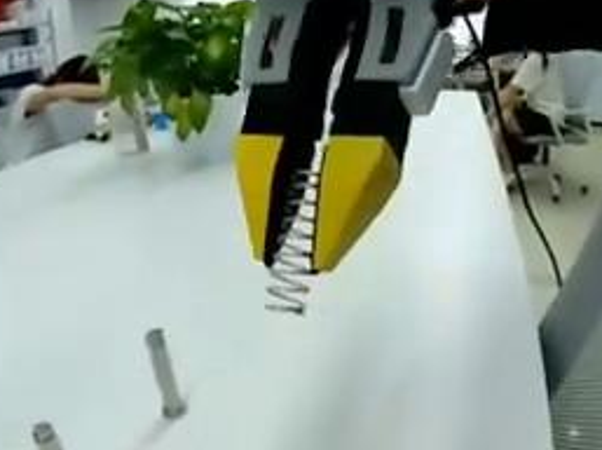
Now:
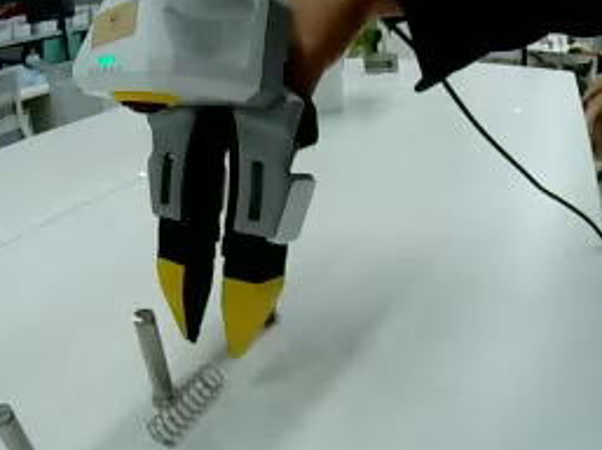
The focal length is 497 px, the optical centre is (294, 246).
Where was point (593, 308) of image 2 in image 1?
[523, 346]
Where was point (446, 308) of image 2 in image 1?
[366, 376]
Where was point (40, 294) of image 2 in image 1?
out of view
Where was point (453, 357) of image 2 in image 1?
[379, 434]
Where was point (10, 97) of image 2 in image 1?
out of view
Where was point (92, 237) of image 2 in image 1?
out of view
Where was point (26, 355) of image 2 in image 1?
out of view
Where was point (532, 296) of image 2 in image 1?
[457, 351]
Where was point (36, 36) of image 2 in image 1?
out of view
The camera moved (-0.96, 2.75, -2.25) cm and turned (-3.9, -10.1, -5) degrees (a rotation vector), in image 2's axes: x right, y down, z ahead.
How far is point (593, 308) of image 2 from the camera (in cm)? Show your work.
In image 1: (523, 346)
Lens distortion: too large to triangulate
Depth ≈ 30.5 cm
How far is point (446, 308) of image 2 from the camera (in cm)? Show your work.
In image 1: (366, 376)
Lens distortion: too large to triangulate
Depth ≈ 32.6 cm
